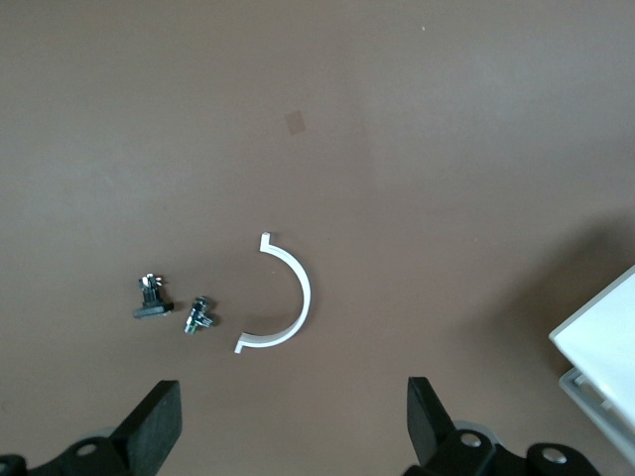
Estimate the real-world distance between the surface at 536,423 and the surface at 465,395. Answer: 124 millimetres
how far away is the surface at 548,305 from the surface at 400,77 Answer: 401 millimetres
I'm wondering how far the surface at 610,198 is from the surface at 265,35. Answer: 539 millimetres
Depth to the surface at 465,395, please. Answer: 607 millimetres
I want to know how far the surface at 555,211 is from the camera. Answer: 550 millimetres
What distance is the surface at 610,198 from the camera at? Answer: 543 millimetres
